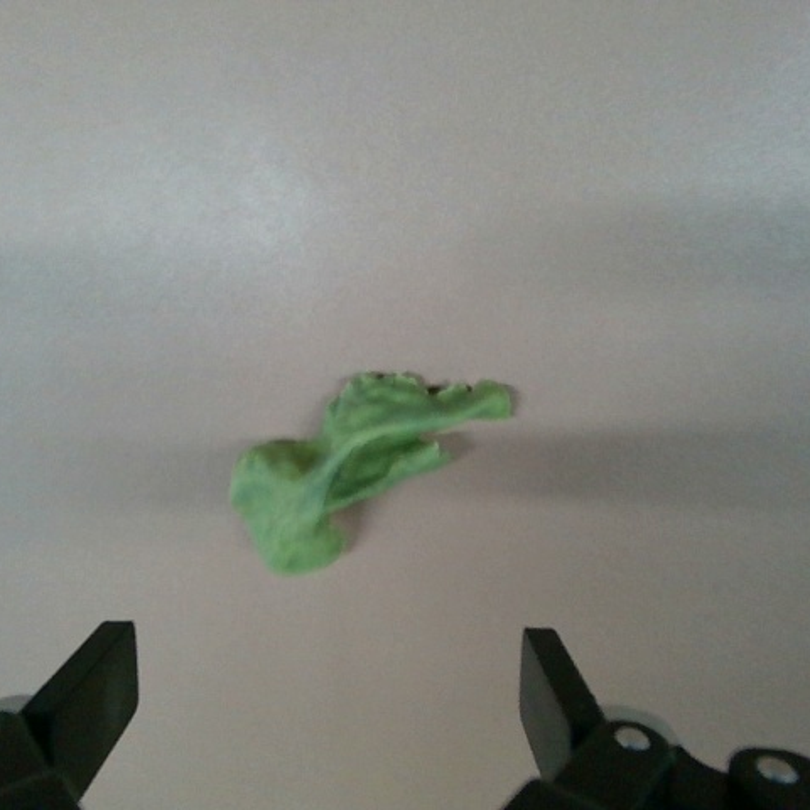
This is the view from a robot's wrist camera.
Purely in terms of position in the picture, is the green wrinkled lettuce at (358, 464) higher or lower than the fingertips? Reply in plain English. In the picture, the green wrinkled lettuce at (358, 464) appears higher than the fingertips.
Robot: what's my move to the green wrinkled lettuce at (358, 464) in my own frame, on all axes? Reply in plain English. From the current fingertip position, the green wrinkled lettuce at (358, 464) is reached by moving 0.2 inches to the right, 1.2 inches up and 4.4 inches forward.
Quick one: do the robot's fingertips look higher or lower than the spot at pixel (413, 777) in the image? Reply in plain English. In the image, the robot's fingertips appear higher than the spot at pixel (413, 777).
